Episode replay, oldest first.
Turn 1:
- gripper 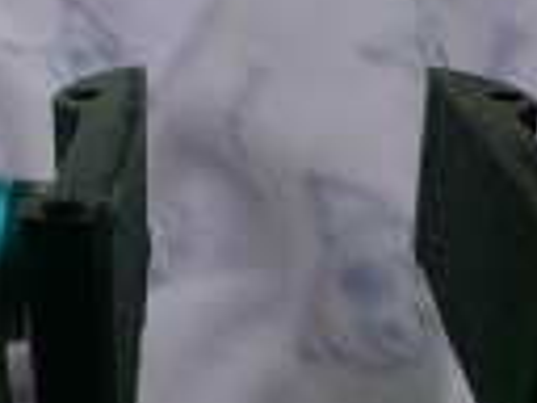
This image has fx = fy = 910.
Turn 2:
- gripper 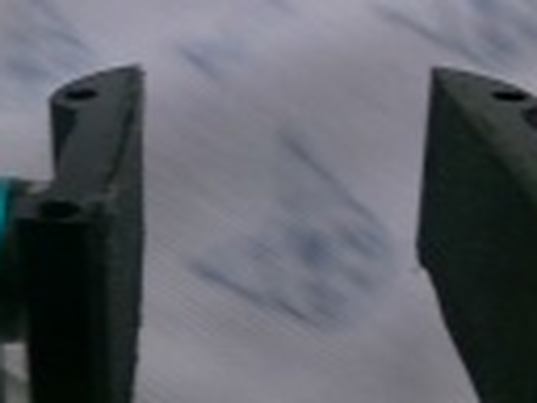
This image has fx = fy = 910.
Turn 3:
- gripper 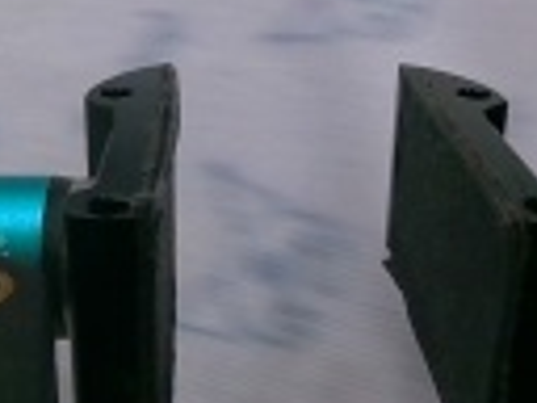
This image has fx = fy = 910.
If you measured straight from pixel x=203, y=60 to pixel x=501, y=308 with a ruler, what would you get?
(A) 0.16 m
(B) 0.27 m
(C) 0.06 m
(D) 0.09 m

D

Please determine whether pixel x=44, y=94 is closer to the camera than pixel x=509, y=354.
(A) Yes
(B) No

B

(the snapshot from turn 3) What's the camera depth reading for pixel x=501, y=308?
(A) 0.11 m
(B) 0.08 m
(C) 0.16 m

B

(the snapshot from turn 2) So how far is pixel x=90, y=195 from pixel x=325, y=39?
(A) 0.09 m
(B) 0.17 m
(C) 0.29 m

A

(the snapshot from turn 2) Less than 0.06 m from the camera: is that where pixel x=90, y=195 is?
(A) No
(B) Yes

A

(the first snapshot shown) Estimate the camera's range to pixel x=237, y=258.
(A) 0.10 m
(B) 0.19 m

B

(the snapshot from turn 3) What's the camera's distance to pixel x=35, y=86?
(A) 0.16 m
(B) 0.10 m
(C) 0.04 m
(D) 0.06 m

A

